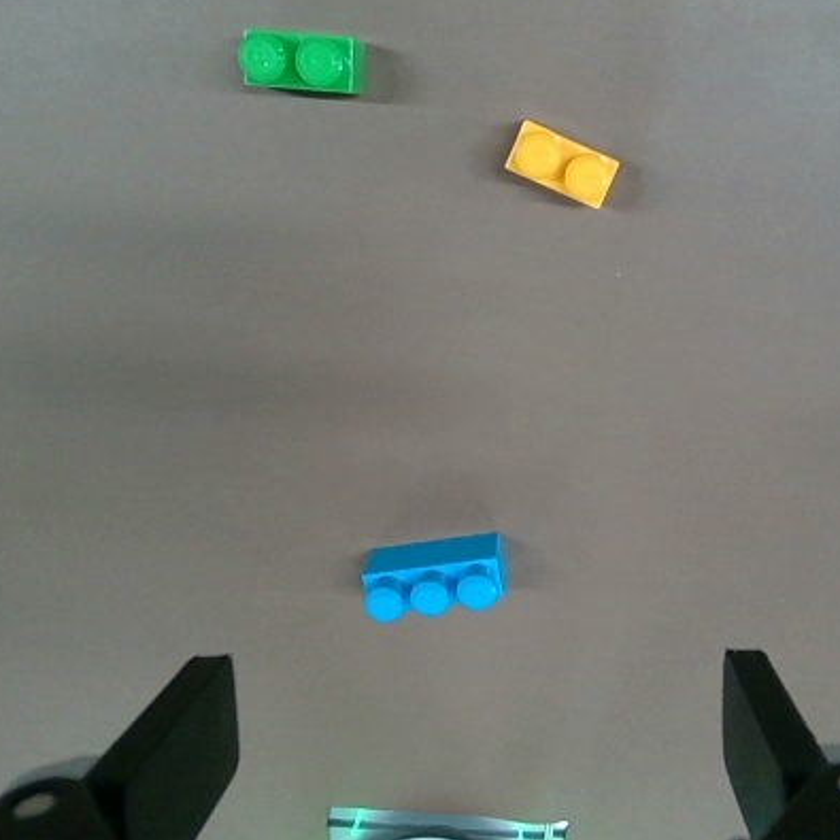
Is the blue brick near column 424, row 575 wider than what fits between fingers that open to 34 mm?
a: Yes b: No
a
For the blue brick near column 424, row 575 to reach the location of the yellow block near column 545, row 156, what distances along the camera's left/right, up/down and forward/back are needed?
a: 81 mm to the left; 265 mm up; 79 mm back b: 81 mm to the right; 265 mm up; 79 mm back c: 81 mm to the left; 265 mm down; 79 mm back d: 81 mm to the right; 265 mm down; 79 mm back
b
